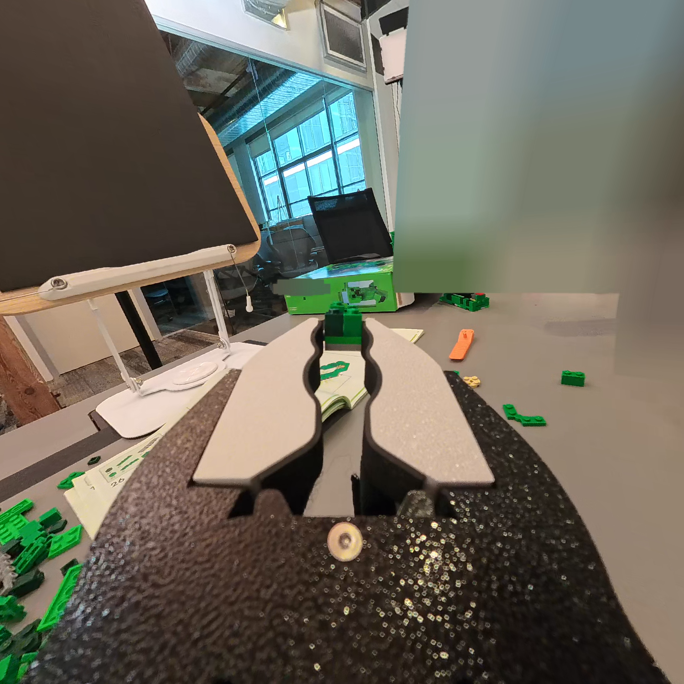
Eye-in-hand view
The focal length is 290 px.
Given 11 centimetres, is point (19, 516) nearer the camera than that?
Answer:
No.
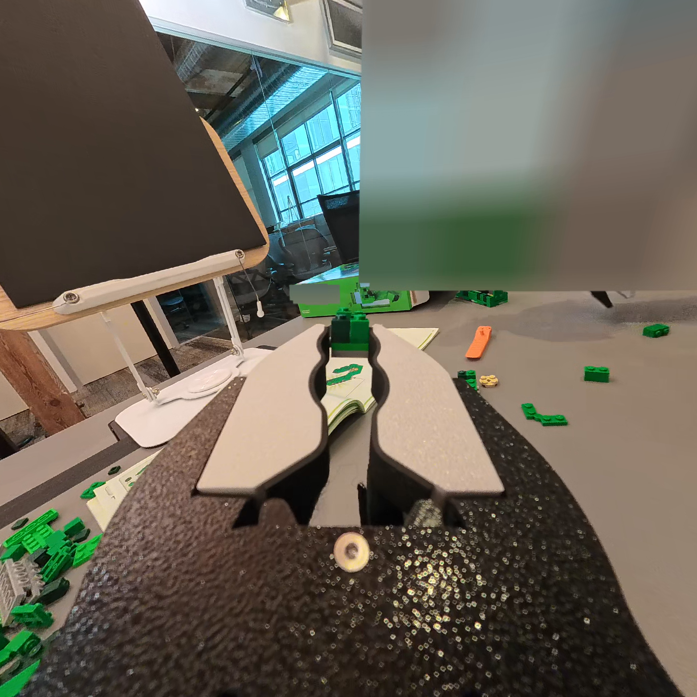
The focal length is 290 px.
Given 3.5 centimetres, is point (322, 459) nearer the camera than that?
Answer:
No.
